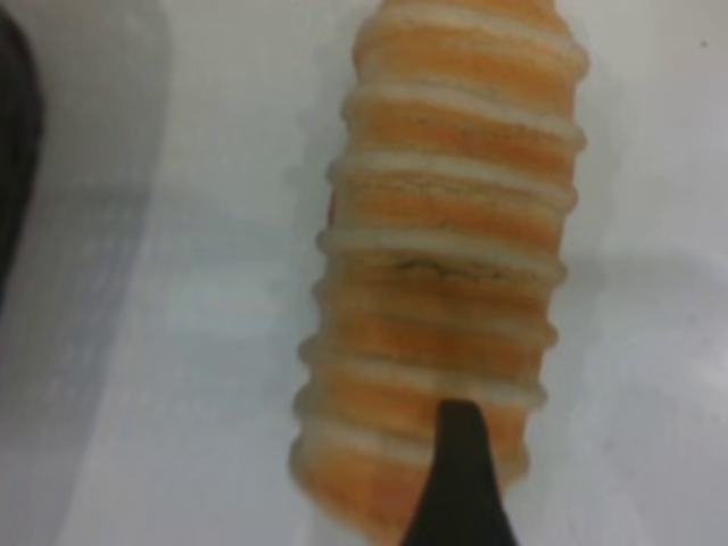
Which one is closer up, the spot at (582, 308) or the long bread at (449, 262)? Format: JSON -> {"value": "long bread at (449, 262)"}
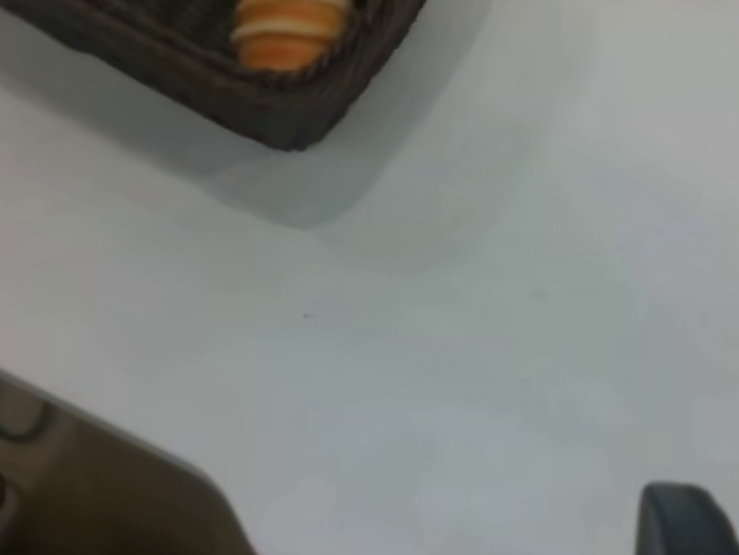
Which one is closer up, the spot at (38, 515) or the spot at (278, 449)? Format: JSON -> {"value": "spot at (278, 449)"}
